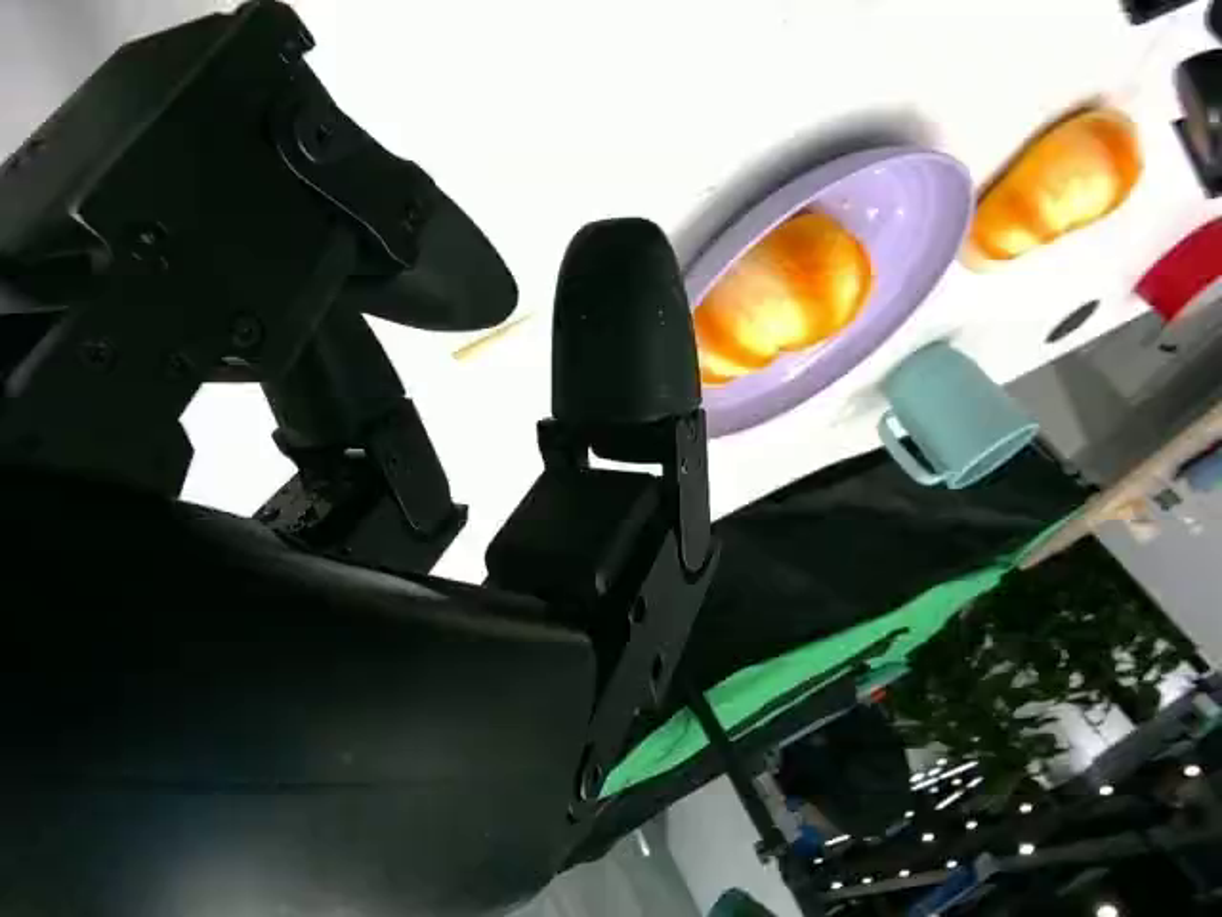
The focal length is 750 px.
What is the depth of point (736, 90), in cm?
27.1
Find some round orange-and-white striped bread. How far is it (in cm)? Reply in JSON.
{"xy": [781, 291], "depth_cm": 33.1}
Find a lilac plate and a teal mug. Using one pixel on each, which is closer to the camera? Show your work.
Lilac plate: pixel (898, 232), depth ≈ 39.8 cm
Teal mug: pixel (949, 421), depth ≈ 54.9 cm
Depths: 39.8 < 54.9
Closer to the camera: lilac plate
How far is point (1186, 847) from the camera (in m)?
4.259
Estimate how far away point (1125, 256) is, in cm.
64.2
